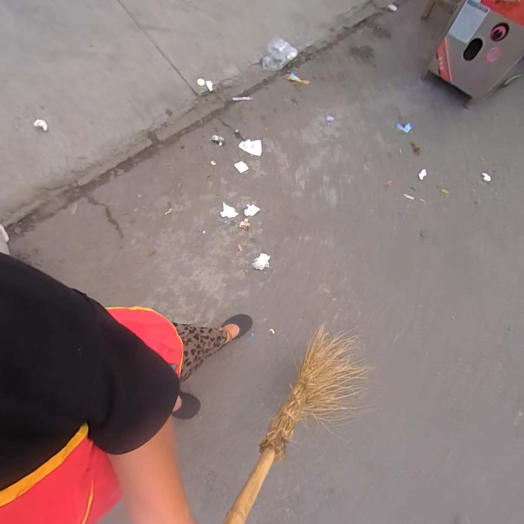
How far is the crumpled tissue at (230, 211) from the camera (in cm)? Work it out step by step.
Endpoints: (222, 204), (238, 214)
Actual size ≈ 10.2 cm
Apparent size = √((238 - 222)² + (214 - 204)²) = 19 px
Focal length ≈ 260 px
Depth = focal length × actual size / apparent size = 260 × 10.2 / 19 = 139.6 cm
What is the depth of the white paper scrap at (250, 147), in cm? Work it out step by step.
Endpoints: (238, 146), (262, 146)
Actual size ≈ 14.1 cm
Apparent size = 262 - 238 = 24 px
Depth = focal length × actual size / apparent size = 260 × 14.1 / 24 = 152.8 cm
